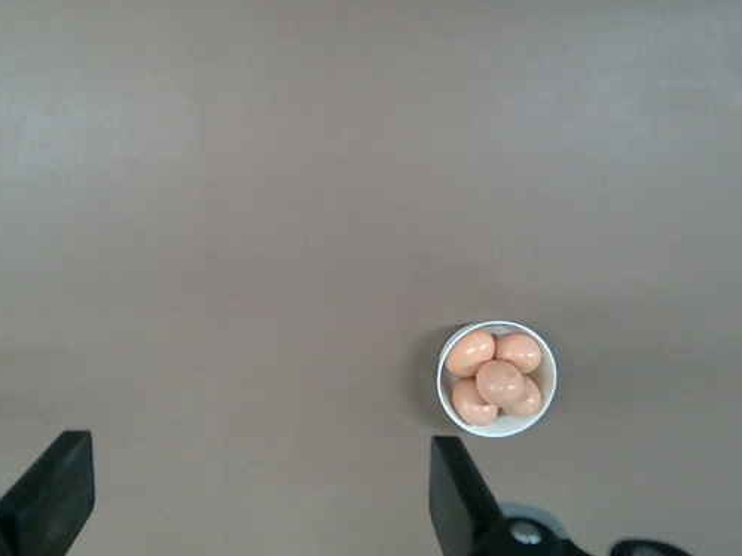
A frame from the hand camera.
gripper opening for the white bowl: 12 cm
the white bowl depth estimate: 58 cm
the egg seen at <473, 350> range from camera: 57 cm
